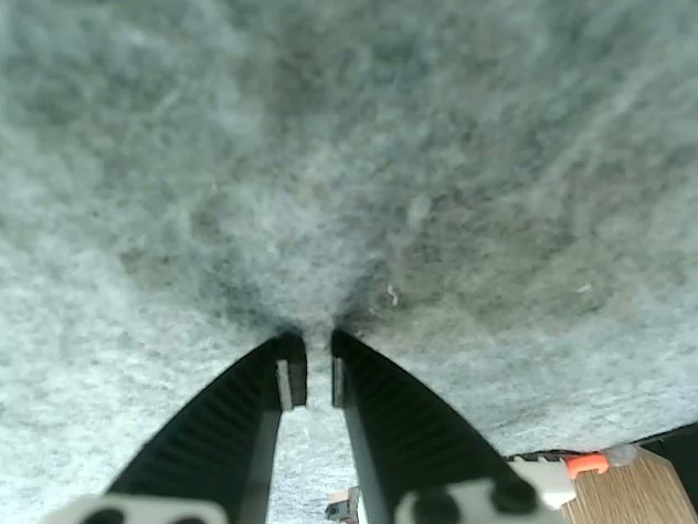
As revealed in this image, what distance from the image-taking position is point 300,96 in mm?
74

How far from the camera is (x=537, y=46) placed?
0.243 ft

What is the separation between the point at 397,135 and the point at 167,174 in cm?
3.8

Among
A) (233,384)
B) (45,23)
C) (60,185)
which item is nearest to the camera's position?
(45,23)

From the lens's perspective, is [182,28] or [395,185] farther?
[395,185]

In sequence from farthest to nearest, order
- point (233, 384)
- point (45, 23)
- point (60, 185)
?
1. point (233, 384)
2. point (60, 185)
3. point (45, 23)

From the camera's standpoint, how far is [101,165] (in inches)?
3.14

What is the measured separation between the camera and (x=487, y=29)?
0.071 meters

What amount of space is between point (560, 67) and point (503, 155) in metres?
0.017

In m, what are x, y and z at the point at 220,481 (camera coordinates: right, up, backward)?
(-0.022, -0.037, -0.085)

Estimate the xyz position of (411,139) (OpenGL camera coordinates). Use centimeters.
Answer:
(1.0, 2.0, -8.3)

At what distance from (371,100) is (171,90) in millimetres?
29

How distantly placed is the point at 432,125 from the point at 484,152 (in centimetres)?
1.2

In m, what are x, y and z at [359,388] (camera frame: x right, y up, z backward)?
(0.002, -0.028, -0.110)

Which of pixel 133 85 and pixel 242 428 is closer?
pixel 133 85

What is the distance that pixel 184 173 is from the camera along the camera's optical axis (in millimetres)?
83

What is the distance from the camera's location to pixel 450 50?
73mm

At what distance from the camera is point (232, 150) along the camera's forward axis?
8.1cm

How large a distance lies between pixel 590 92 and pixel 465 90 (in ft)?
0.067

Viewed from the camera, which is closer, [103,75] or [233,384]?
[103,75]

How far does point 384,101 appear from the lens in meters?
0.077

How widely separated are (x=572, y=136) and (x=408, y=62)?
33 millimetres

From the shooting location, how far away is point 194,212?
9.1cm
